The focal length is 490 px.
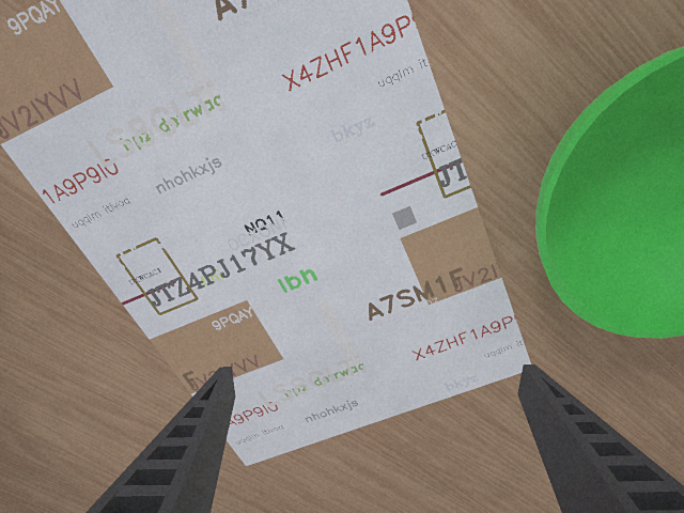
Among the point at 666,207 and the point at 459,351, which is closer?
the point at 666,207

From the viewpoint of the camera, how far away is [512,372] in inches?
12.54

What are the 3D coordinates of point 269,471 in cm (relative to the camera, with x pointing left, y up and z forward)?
(5.2, -15.6, 35.6)

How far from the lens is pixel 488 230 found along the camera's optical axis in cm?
27.3

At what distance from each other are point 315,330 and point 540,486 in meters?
0.218

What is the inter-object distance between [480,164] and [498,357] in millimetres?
129

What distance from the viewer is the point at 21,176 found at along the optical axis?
0.837ft

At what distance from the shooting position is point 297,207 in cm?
26.5

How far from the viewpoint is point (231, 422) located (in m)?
0.334

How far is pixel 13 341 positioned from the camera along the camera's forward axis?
30.1 cm

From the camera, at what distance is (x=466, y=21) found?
226 millimetres

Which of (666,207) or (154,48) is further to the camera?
(666,207)

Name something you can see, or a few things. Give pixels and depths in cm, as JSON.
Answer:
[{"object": "bowl", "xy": [621, 205], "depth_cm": 26.4}]

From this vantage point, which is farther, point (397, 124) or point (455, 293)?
point (455, 293)

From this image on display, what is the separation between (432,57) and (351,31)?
0.040 m

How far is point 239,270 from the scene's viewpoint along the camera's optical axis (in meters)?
0.282

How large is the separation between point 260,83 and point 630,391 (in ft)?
0.994

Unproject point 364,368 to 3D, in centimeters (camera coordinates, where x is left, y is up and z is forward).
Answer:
(-1.5, -7.1, 31.5)
